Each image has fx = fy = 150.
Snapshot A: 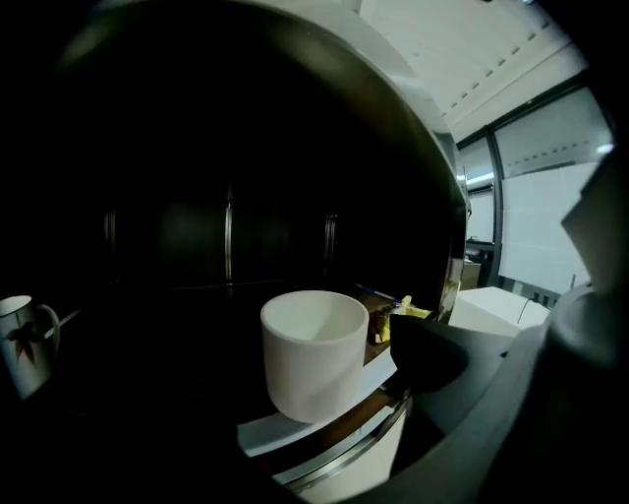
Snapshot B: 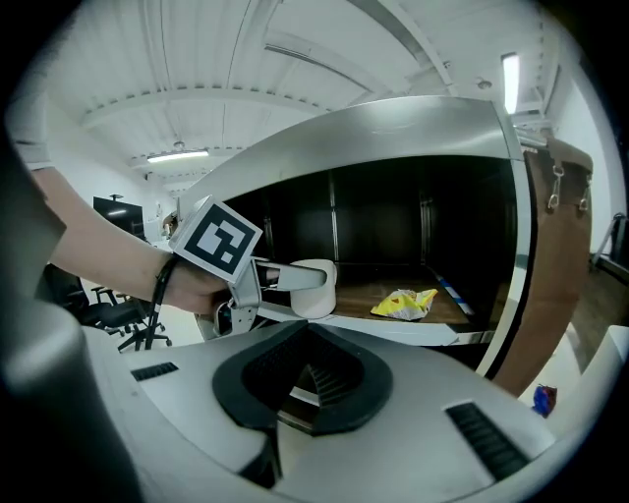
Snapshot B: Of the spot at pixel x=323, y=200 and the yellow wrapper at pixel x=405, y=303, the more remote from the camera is the spot at pixel x=323, y=200.
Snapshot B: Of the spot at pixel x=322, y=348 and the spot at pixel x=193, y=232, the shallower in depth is the spot at pixel x=322, y=348.
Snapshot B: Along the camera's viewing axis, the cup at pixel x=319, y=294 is 24.4 cm out.
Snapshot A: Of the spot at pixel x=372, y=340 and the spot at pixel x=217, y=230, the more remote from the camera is the spot at pixel x=217, y=230.
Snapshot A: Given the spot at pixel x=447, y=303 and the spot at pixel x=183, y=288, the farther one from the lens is the spot at pixel x=183, y=288.
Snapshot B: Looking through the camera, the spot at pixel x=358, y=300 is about 29.7 cm away.
